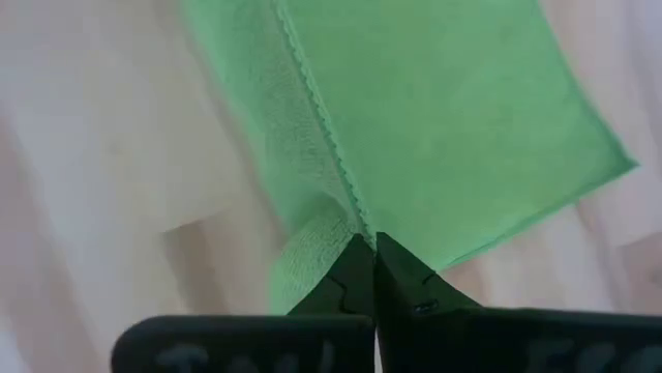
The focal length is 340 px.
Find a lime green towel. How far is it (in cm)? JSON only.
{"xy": [428, 135], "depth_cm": 19.2}
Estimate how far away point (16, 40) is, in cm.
17.3
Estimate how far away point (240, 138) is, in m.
0.187
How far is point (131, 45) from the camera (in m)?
0.179
